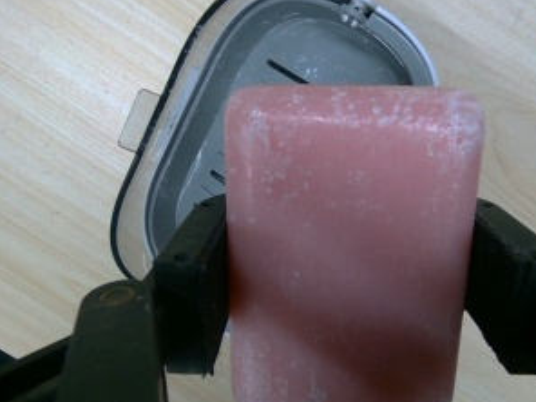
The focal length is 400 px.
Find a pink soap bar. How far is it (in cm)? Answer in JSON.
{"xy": [354, 158], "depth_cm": 7.3}
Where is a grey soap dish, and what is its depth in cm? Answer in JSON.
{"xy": [285, 31], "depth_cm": 14.5}
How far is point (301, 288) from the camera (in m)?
0.08
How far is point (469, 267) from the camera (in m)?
0.09
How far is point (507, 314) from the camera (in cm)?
7.4
